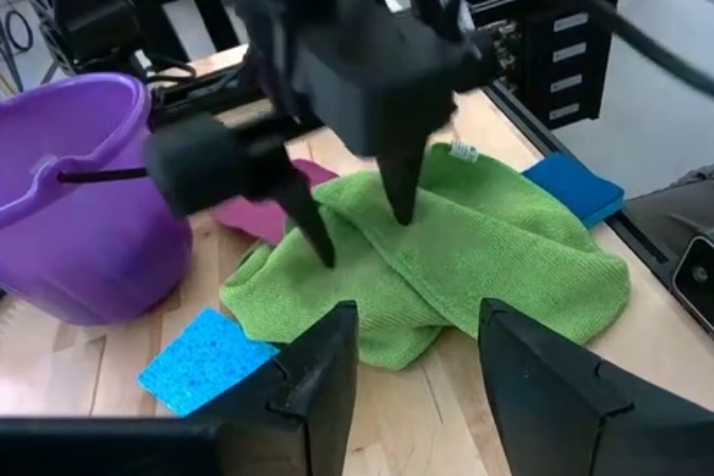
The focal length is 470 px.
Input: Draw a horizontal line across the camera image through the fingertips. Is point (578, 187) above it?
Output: yes
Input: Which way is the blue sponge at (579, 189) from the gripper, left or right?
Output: right
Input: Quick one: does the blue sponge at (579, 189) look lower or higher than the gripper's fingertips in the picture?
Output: higher
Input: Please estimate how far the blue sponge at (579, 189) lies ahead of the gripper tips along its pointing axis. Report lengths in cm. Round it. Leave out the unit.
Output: 22
